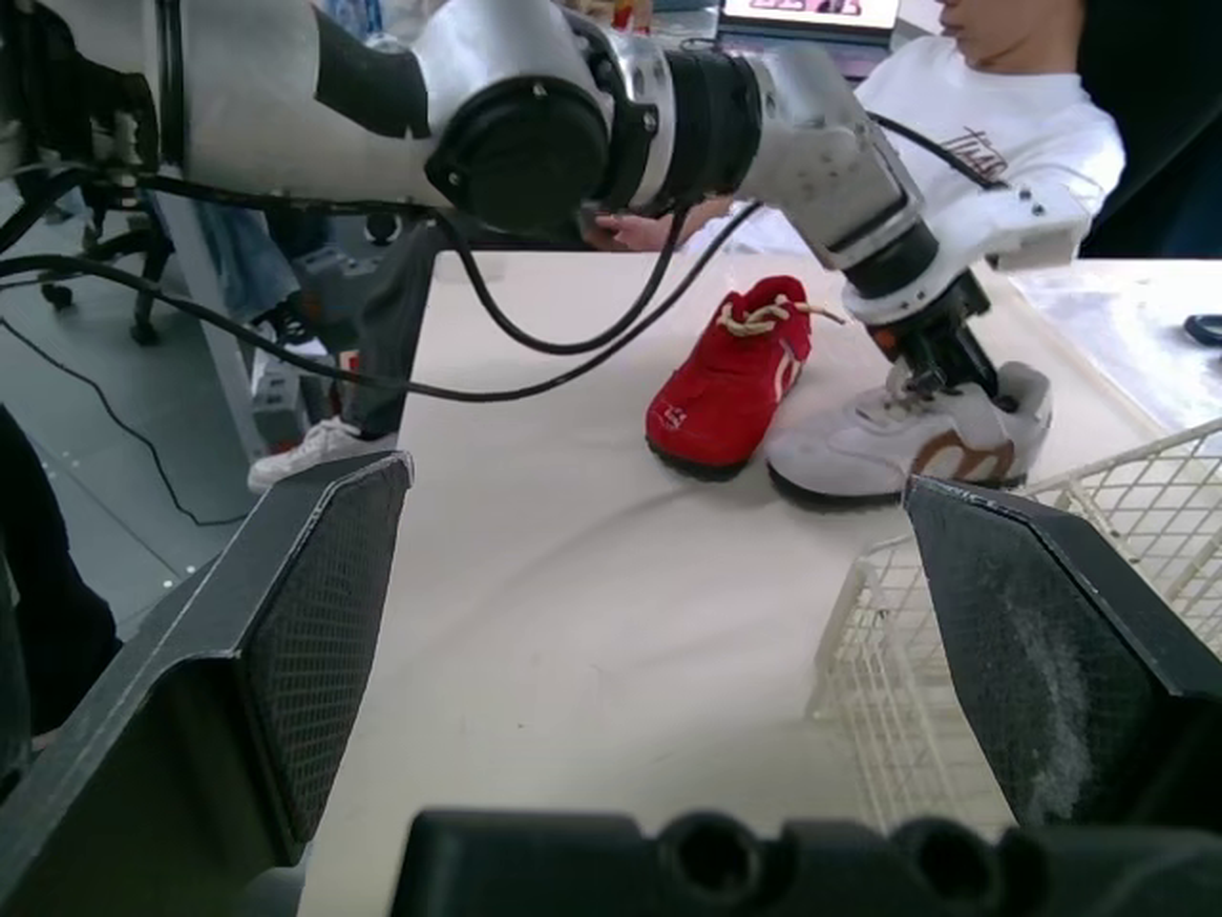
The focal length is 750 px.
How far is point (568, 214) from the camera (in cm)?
30.3
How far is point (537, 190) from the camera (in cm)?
28.9
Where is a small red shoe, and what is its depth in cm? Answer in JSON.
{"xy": [711, 415], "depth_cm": 42.3}
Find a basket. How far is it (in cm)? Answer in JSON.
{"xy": [860, 673], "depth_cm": 31.5}
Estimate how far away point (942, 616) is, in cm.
9.3
